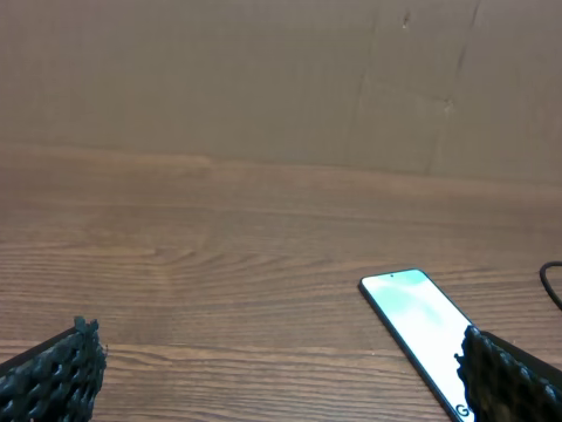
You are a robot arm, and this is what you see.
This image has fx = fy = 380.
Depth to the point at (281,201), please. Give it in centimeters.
Roughly 51.2 cm.
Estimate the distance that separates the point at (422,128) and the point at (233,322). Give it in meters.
It's about 0.457 m.
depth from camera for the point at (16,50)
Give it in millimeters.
It's about 535 mm away.
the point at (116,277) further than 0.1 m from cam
yes
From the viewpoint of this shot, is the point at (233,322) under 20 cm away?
no
